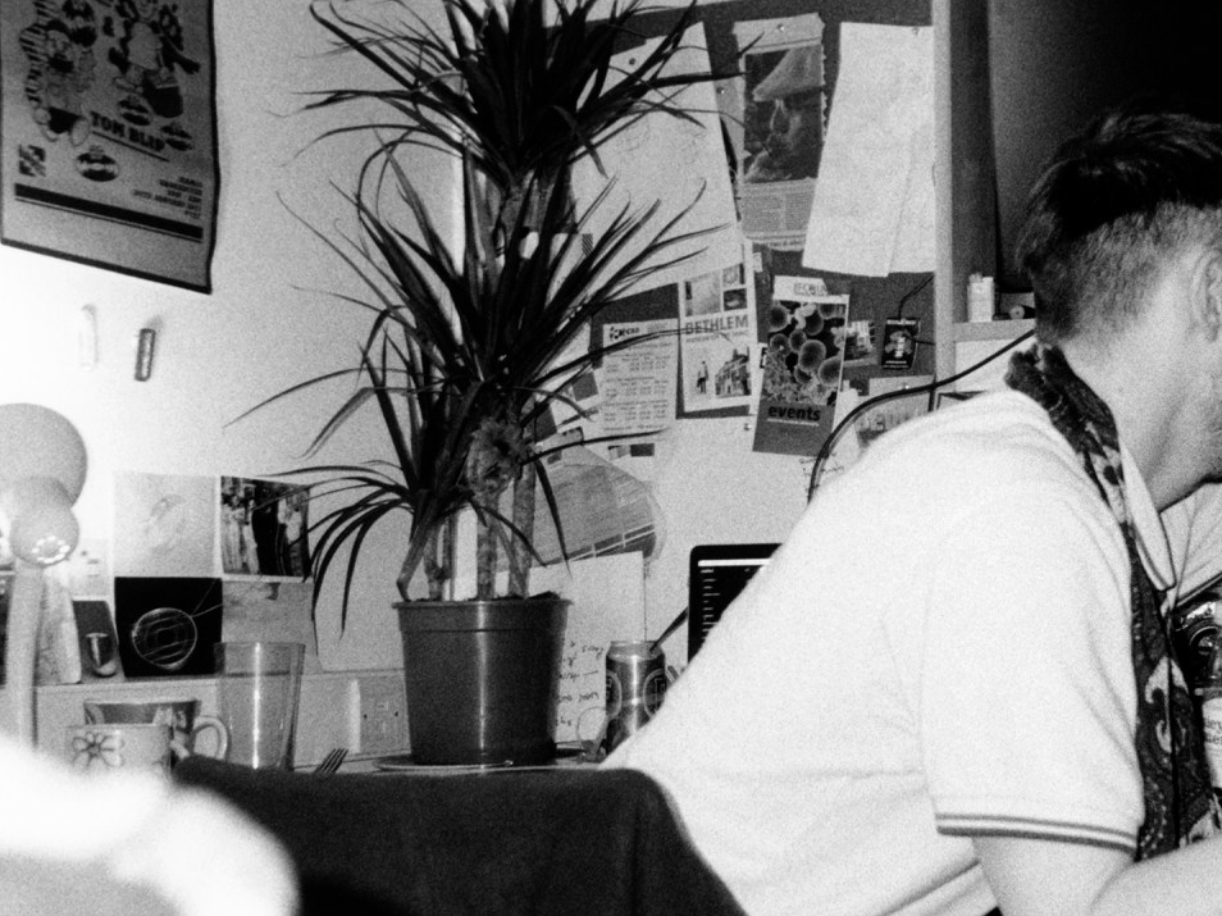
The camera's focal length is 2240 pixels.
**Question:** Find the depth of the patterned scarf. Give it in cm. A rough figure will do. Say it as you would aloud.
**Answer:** One hundred fifty-two centimetres

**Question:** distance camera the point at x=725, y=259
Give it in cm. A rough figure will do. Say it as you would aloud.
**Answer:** Two hundred forty-eight centimetres

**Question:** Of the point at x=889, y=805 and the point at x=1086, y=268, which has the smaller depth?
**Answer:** The point at x=889, y=805

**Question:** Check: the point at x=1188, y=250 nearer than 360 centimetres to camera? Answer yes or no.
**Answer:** Yes

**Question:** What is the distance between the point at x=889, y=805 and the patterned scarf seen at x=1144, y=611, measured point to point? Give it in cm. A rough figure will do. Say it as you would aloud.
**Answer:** Twenty-four centimetres

